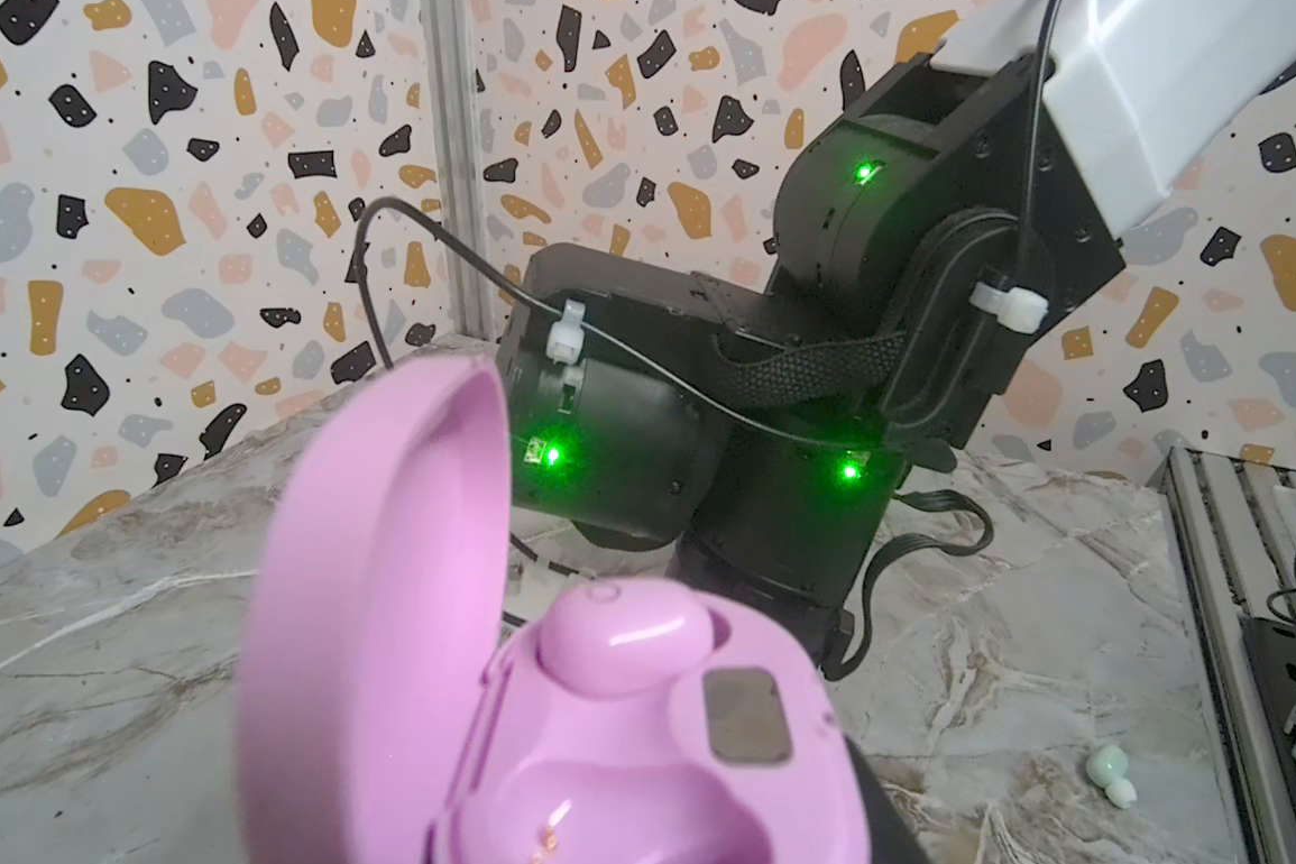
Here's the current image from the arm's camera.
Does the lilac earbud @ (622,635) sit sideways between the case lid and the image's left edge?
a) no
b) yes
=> a) no
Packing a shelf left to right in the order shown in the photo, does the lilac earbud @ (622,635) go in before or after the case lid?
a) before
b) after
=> b) after
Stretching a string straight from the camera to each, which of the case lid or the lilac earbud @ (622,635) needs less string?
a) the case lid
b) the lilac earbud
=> a) the case lid
